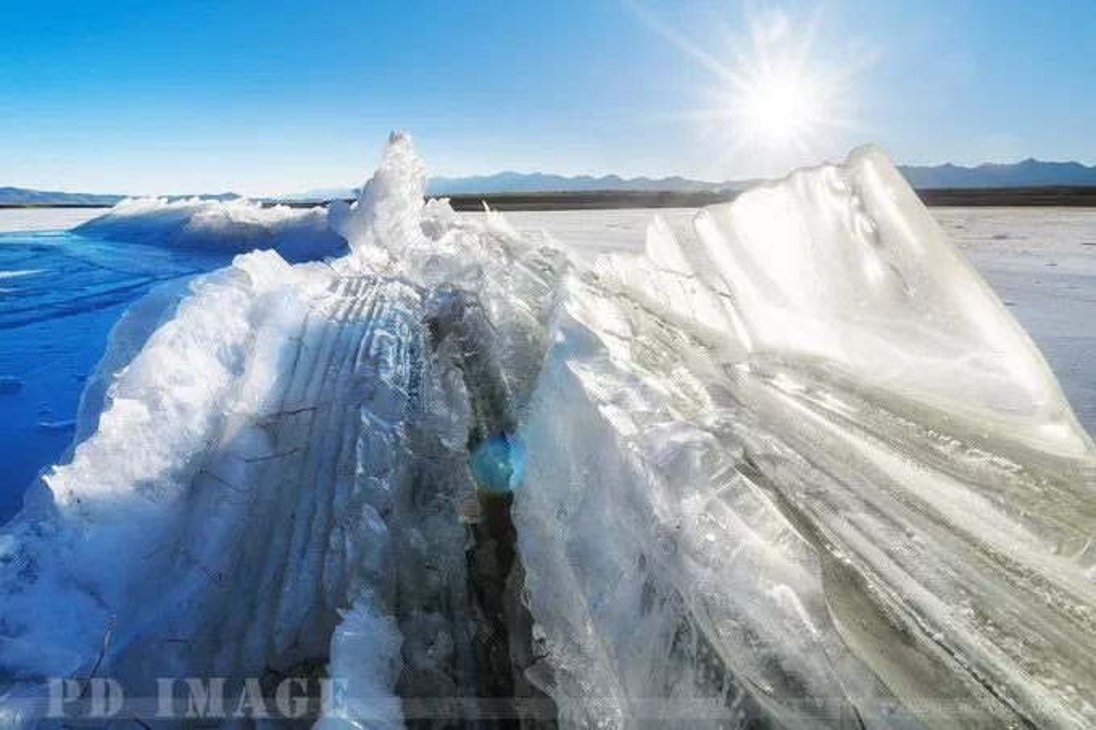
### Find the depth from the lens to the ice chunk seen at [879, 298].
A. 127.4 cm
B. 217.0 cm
A

